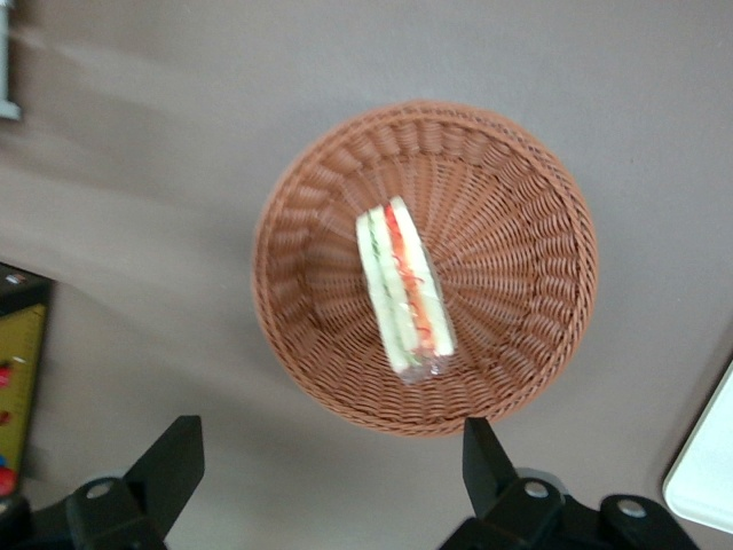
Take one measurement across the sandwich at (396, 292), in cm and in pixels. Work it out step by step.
True span ≈ 5.2 cm
Edge pixels: (372, 300), (436, 280)
Span in pixels = √((436 - 372)² + (300 - 280)²) = 67 px
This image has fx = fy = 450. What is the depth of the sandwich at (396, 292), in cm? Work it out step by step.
Depth = focal length · true span / span in pixels = 450 · 5.2 / 67 = 34.9 cm
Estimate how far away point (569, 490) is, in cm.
47.9
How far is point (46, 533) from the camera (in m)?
0.097
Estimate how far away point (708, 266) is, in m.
0.418
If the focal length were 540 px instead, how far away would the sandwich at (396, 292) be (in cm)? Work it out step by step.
Depth = focal length · true span / span in pixels = 540 · 5.2 / 67 = 41.9 cm
